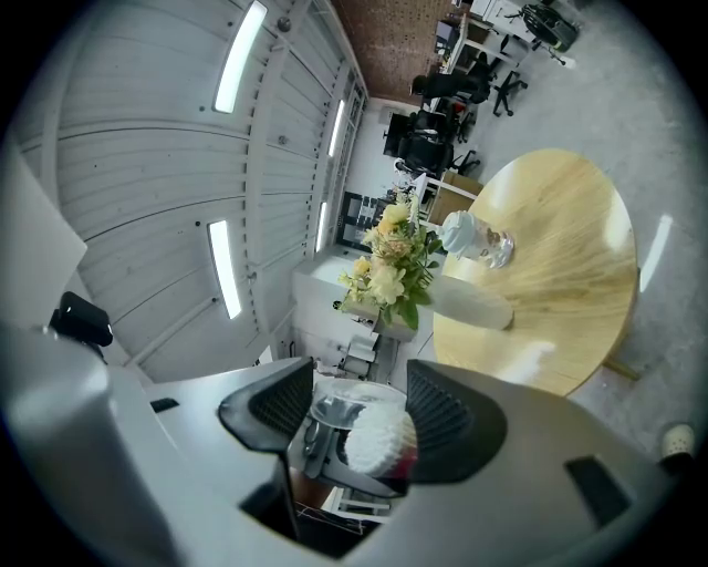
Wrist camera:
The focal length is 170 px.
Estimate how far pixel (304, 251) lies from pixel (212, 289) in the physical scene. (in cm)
272.4 cm
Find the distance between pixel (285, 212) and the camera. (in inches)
113.6 in
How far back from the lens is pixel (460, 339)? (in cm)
37.5 cm
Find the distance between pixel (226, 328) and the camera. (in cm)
211.7 cm
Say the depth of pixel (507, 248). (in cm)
26.7 cm
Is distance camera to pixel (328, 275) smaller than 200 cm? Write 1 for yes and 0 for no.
0
